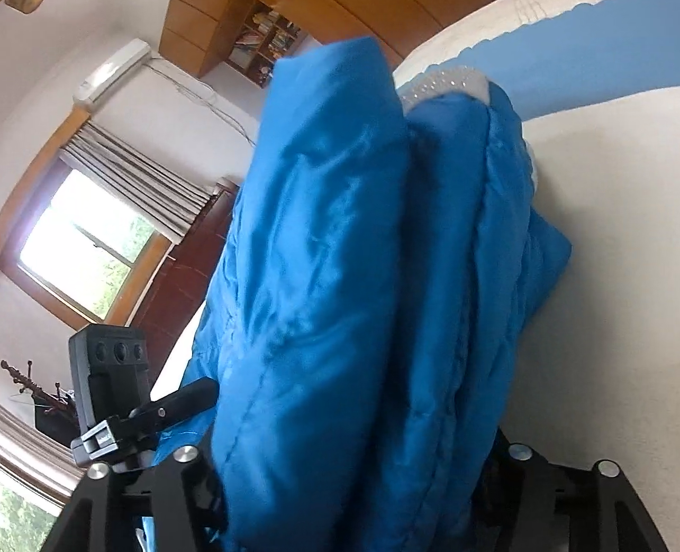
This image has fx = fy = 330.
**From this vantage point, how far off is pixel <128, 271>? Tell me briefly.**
About 2.26m.

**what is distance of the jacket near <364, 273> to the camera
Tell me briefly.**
The depth is 0.07m.

